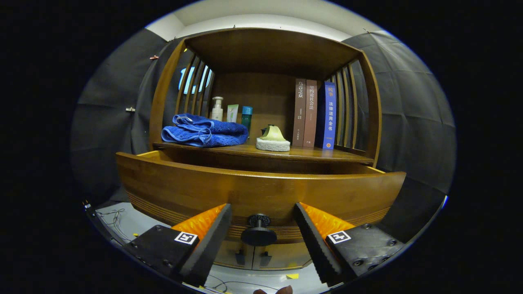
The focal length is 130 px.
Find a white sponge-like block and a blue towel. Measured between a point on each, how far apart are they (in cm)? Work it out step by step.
White sponge-like block: pixel (269, 145), depth ≈ 27.8 cm
Blue towel: pixel (197, 131), depth ≈ 25.6 cm
Offset in the image plane ≈ 15.8 cm
Depth offset = 27.8 − 25.6 = 2.2 cm
Total distance = √(offset in the image plane² + depth offset²) = √(15.8² + 2.2²) = 16.0 cm
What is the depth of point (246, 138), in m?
0.38
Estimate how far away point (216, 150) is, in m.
0.24
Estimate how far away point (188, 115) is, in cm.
32.2
